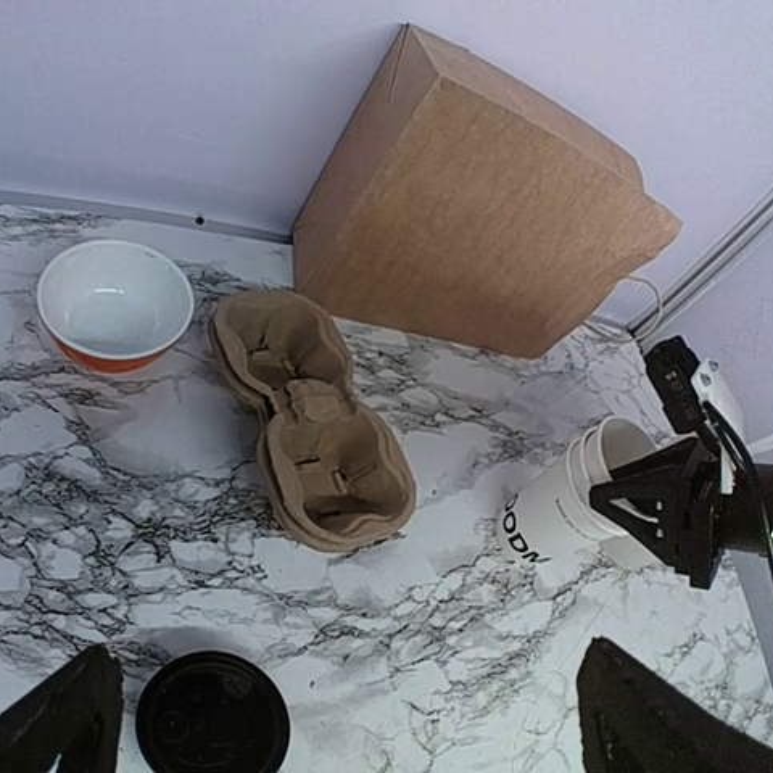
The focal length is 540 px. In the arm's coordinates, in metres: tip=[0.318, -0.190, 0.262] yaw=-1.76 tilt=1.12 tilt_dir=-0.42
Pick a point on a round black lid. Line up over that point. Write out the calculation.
Round black lid: at (210, 709)
Where the gripper would land: (171, 713)
Offset right in the picture ≈ 0.023 m
Offset up in the picture ≈ 0.005 m
Picture right, in the arm's axes = (cos(yaw), sin(yaw)) = (cos(-1.76), sin(-1.76)) = (-0.188, -0.982)
Picture up, in the arm's axes = (-sin(yaw), cos(yaw)) = (0.982, -0.188)
Move = offset right * picture right + offset up * picture up = 0.023 * (-0.188, -0.982) + 0.005 * (0.982, -0.188) = (0.001, -0.024) m
New position = tip + move = (0.318, -0.190) + (0.001, -0.024) = (0.319, -0.214) m
Length of the move = sqrt(0.001^2 + (-0.024)^2) = 0.024 m
Lined up before the move (within 0.02 m)? 0.024 >= 0.02, so no
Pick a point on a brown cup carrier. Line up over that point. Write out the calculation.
Brown cup carrier: at (330, 459)
Where the gripper would land: (171, 713)
Offset right in the picture ≈ 0.099 m
Offset up in the picture ≈ 0.196 m
Picture right, in the arm's axes = (cos(yaw), sin(yaw)) = (cos(-1.76), sin(-1.76)) = (-0.188, -0.982)
Picture up, in the arm's axes = (-sin(yaw), cos(yaw)) = (0.982, -0.188)
Move = offset right * picture right + offset up * picture up = 0.099 * (-0.188, -0.982) + 0.196 * (0.982, -0.188) = (0.174, -0.134) m
New position = tip + move = (0.318, -0.190) + (0.174, -0.134) = (0.492, -0.324) m
Length of the move = sqrt(0.174^2 + (-0.134)^2) = 0.220 m
Lined up before the move (within 0.02 m)? 0.220 >= 0.02, so no
